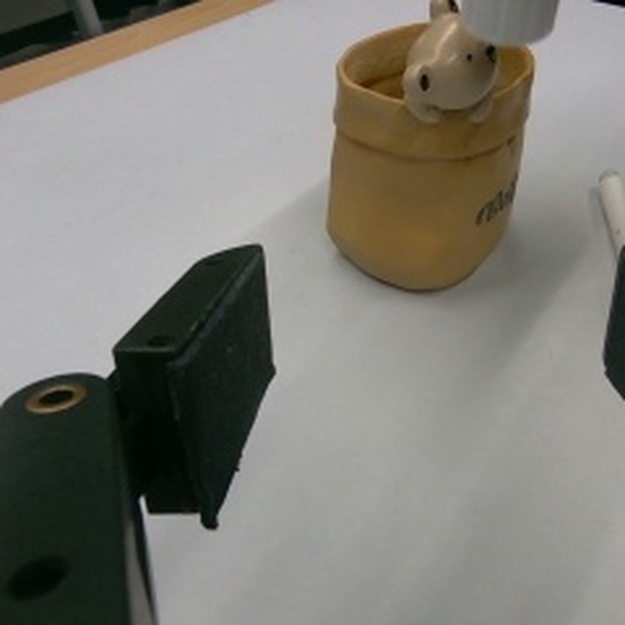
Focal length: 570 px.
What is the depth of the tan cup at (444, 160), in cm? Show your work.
Real size ≈ 7.0 cm
Opposite edges: (334, 145), (517, 171)
Size in pixels = √((517 − 334)² + (171 − 145)²) = 185 px
Depth = focal length × real size / size in pixels = 570 × 7.0 / 185 = 21.6 cm
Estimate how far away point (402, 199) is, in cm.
20.3
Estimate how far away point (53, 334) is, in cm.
21.5
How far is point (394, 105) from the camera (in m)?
0.18
